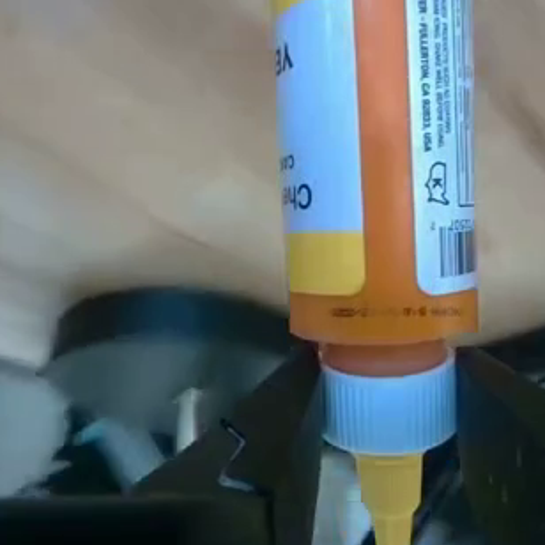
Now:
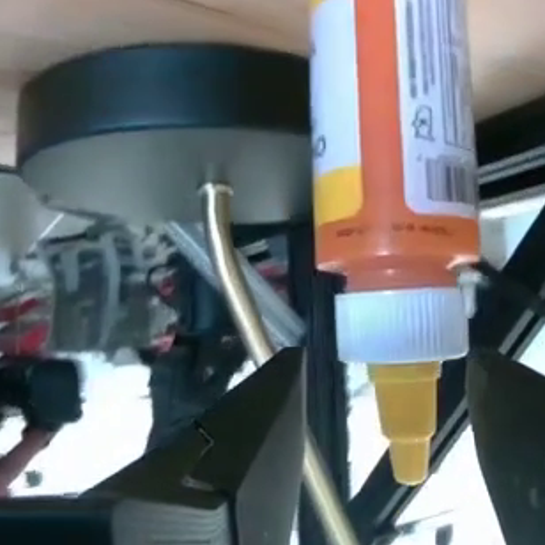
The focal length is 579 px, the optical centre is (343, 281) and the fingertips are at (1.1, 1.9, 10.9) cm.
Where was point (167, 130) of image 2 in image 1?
[171, 341]
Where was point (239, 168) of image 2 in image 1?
[216, 376]
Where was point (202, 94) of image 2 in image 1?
[199, 321]
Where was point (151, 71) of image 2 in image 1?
[163, 308]
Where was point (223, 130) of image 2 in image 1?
[210, 343]
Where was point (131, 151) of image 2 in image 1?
[135, 353]
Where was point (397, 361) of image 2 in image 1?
[387, 453]
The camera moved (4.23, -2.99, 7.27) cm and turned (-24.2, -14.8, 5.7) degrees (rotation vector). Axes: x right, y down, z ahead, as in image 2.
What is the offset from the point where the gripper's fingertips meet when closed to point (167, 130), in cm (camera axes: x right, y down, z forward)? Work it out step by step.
Same point in image 1: (171, 341)
Lens distortion: small
Without the rotation = (171, 341) rotated by (24.2, 14.8, -5.7) degrees = (318, 101)
Parallax in x = 318 - 167 = 151 px
Pixels from centre = 318 - 343 = -25 px
Depth = (focal length × move right - pixels from centre × move ahead) / parallax = (579 × 4.23 - (-25) × 7.27) / 151 = (2449.17 - (-181.75)) / 151 = 2630.92 / 151 = 17.4 cm
Right of the camera = (x - centre x) × depth / focal length = (167 - 343) × 17.4 / 579 = -5.3 cm
Down from the camera = (y - centre y) × depth / focal length = (130 - 281) × 17.4 / 579 = -4.5 cm
From the fingertips = (right, down, depth) - fingertips = (-5.3, -4.5, 17.4) - (1.1, 1.9, 10.9) = (-6.4, -6.4, 6.5) cm
Between the fingers? no
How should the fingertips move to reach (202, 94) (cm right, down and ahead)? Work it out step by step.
Same point in image 1: (199, 321)
Lens distortion: small
Without the rotation = (199, 321) rotated by (24.2, 14.8, -5.7) degrees = (342, 76)
Parallax in x = 342 - 202 = 140 px
Pixels from centre = 342 - 343 = -1 px
Depth = (focal length × move right - pixels from centre × move ahead) / parallax = (579 × 4.23 - (-1) × 7.27) / 140 = (2449.17 - (-7.27)) / 140 = 2456.44 / 140 = 17.5 cm
Right of the camera = (x - centre x) × depth / focal length = (202 - 343) × 17.5 / 579 = -4.3 cm
Down from the camera = (y - centre y) × depth / focal length = (94 - 281) × 17.5 / 579 = -5.7 cm
From the fingertips = (right, down, depth) - fingertips = (-4.3, -5.7, 17.5) - (1.1, 1.9, 10.9) = (-5.4, -7.6, 6.6) cm
Between the fingers? no
